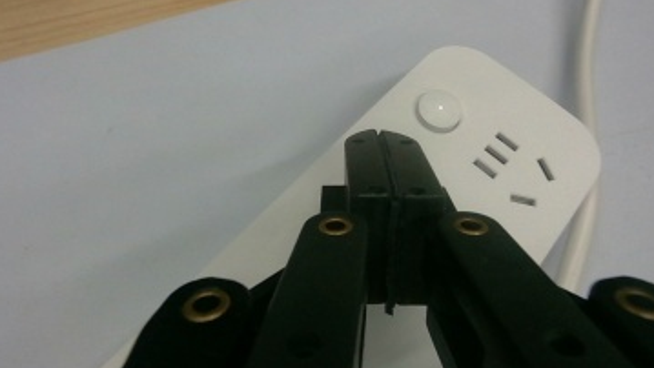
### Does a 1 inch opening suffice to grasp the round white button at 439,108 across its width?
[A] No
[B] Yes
B

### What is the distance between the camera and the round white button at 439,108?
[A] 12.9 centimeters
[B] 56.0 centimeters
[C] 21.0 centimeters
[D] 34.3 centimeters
A

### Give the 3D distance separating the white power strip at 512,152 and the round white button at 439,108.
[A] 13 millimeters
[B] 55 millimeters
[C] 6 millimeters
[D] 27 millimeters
D

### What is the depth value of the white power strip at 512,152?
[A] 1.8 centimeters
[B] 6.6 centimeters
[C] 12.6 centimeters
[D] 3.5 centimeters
C

